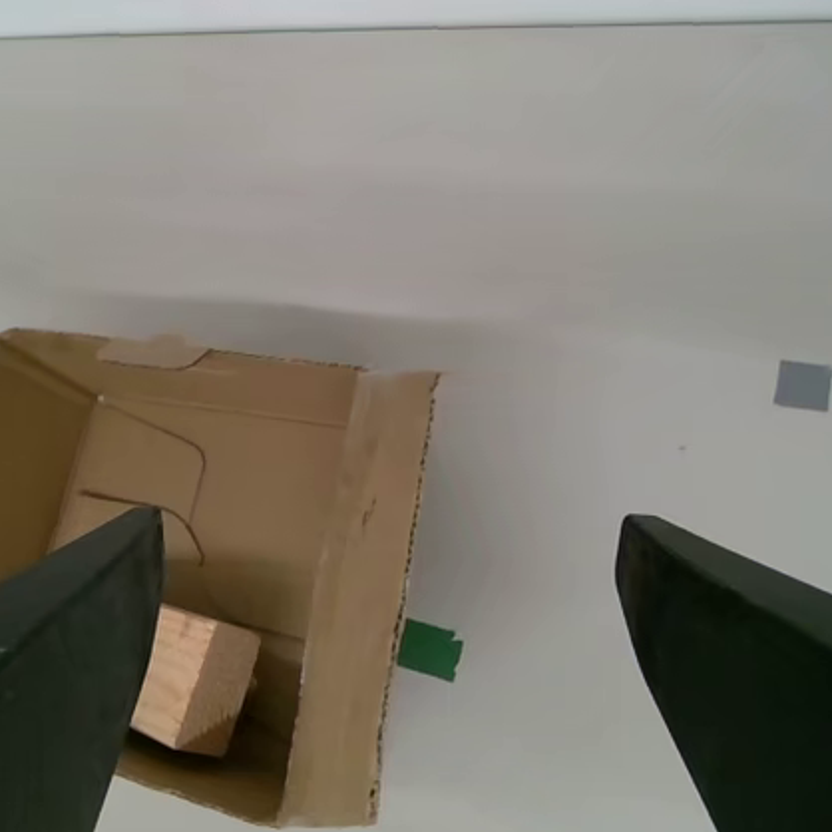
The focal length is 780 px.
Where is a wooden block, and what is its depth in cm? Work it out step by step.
Pixel: (202, 657)
Edges: (179, 750), (212, 620)
Span in the image = sqrt((212 - 179)^2 + (750 - 620)^2) = 134 px
Actual span ≈ 5.9 cm
Depth = focal length * actual span / span in the image = 780 * 5.9 / 134 = 34.3 cm
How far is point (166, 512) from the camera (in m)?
0.482
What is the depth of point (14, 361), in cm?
45.5
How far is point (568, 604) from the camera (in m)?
0.402
